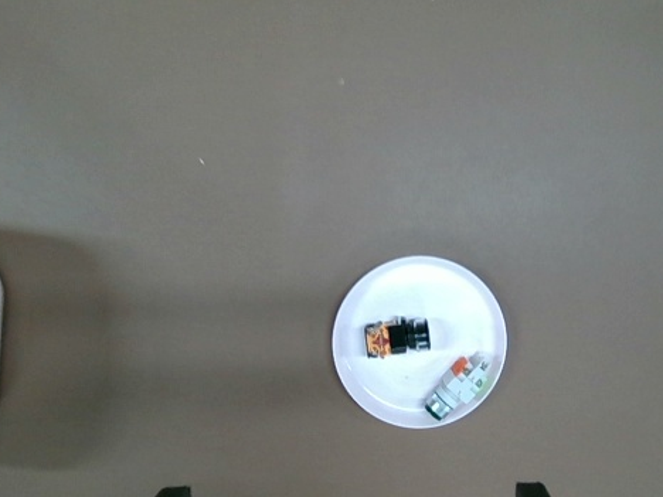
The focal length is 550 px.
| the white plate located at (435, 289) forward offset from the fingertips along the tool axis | 42.8 cm |
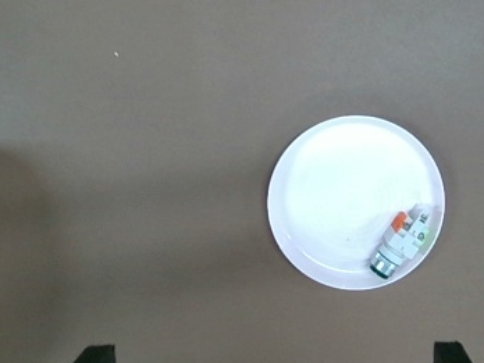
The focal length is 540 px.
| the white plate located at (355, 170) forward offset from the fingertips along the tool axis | 41.0 cm |
